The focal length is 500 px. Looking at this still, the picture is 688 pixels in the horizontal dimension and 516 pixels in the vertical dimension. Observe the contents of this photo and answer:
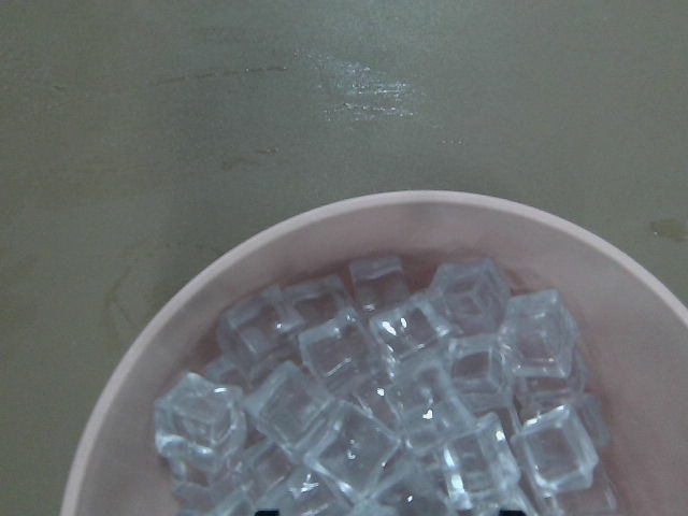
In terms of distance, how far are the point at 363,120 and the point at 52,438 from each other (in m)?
0.21

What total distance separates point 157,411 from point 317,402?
5.3 centimetres

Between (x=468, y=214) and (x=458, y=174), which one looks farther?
(x=458, y=174)

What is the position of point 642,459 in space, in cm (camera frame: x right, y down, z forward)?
(10.9, 7.4, 18.1)

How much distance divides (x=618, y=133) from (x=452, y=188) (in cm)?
9.3

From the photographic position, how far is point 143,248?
0.765ft

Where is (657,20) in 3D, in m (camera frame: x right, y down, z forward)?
(0.167, -0.126, 0.264)

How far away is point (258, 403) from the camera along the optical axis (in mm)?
169

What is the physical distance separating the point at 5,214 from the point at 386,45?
0.657ft

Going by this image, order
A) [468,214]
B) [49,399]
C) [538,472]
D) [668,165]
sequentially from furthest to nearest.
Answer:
[668,165], [49,399], [538,472], [468,214]

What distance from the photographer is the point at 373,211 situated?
0.475 ft

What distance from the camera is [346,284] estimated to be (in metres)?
0.19

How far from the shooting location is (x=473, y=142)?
0.818 ft

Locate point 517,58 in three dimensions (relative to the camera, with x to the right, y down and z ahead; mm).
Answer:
(89, -102, 256)

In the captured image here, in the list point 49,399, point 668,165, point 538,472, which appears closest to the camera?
point 538,472

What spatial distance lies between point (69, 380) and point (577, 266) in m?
0.22

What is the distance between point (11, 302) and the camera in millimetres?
227

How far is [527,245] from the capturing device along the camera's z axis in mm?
161

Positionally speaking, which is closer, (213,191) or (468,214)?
(468,214)

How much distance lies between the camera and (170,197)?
23.7 centimetres

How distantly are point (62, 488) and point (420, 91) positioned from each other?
24.9cm

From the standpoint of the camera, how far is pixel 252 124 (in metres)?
0.24
